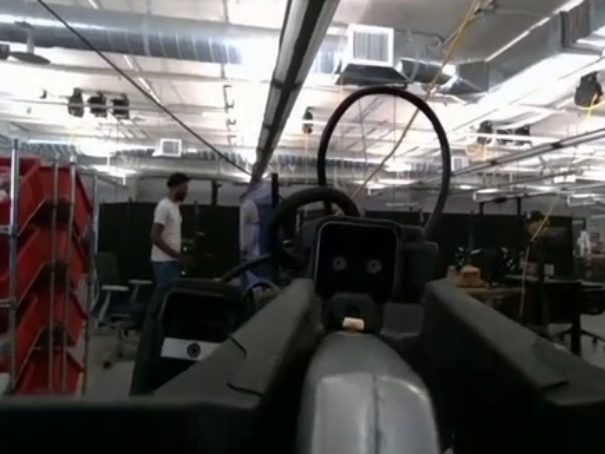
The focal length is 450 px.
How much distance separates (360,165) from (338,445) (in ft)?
16.437

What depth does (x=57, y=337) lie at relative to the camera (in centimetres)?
258.4

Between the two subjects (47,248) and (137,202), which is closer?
(47,248)

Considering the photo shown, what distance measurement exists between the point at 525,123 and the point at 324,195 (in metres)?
5.319

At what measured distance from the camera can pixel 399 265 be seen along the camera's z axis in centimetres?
22.8

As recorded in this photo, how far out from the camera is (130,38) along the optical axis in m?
3.185

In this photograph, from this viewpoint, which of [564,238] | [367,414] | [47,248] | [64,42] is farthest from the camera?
[564,238]

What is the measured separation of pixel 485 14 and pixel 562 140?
2.052 m

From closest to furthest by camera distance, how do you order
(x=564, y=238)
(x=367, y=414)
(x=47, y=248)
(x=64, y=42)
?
(x=367, y=414) < (x=47, y=248) < (x=64, y=42) < (x=564, y=238)

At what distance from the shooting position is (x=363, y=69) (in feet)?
10.984

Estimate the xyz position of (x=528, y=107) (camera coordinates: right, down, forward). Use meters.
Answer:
(2.284, -1.210, 4.414)

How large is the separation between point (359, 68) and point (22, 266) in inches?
97.80

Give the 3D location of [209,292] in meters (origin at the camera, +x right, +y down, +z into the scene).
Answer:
(-0.043, 0.031, 0.215)

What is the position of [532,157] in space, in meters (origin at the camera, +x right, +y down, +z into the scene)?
(2.590, -0.786, 4.921)

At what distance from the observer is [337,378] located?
6.9cm

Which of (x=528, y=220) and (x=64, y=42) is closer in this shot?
(x=64, y=42)

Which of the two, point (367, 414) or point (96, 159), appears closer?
point (367, 414)

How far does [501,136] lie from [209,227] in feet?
10.877

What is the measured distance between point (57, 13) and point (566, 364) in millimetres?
3746

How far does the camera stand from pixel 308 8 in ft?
6.254

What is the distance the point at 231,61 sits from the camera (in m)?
3.315

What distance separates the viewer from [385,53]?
3234 millimetres

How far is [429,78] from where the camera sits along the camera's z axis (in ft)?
11.606
